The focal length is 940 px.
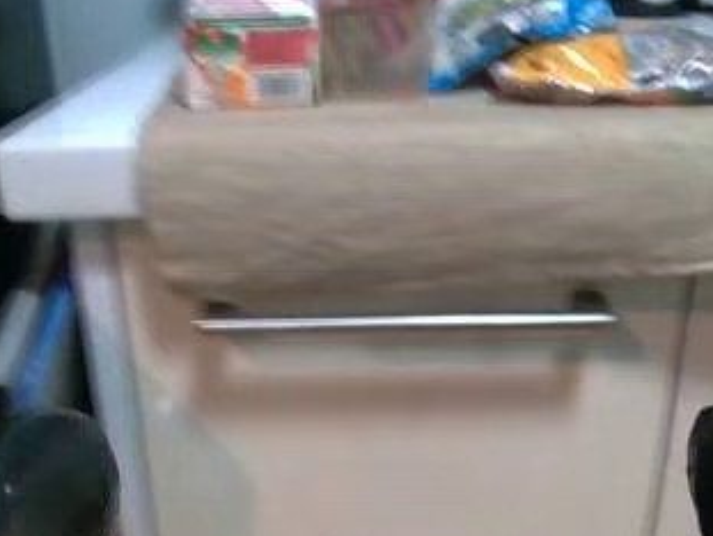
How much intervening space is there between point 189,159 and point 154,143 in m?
0.017

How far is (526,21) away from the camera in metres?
0.499

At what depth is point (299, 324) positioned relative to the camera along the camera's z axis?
1.442 ft

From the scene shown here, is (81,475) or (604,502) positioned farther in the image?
(604,502)

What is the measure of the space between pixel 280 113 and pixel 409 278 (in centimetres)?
10.3

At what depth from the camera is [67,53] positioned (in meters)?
0.955

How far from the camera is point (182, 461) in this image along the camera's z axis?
0.495 meters

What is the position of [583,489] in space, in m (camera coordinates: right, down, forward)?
(0.124, 0.122, 0.505)

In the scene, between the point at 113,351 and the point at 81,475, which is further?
the point at 113,351

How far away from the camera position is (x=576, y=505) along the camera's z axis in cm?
50.9

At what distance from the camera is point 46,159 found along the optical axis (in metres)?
0.416

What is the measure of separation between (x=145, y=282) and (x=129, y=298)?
0.51 inches

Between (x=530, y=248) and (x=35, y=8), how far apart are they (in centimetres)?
65.8

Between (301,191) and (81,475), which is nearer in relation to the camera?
(81,475)

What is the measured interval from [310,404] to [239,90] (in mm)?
163

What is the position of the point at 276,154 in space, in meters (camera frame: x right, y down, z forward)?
(-0.036, -0.049, 0.414)

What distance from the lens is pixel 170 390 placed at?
47.7 centimetres

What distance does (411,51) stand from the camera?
48.1 centimetres

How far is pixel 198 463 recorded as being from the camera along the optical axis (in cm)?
49.5

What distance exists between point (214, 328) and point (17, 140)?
0.123 m

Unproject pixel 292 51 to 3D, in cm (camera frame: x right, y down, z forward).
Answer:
(-3.2, -10.5, 46.6)
